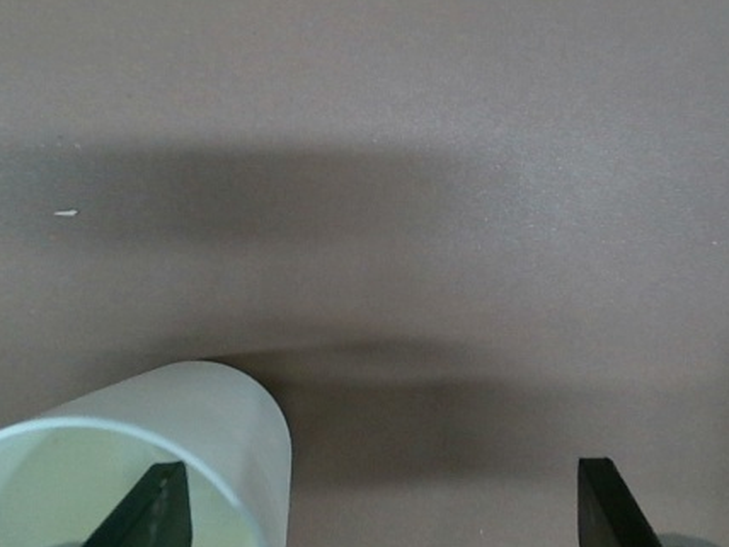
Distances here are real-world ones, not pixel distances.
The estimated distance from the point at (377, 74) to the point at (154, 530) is 13.4 cm.
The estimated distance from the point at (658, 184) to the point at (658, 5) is 5.5 cm.
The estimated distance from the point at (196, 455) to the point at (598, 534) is 8.0 cm.
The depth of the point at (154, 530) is 13.8 cm.
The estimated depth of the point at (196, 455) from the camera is 13.2 cm.
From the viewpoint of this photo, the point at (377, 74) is 19.7 cm away.
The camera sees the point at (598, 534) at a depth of 12.9 cm.
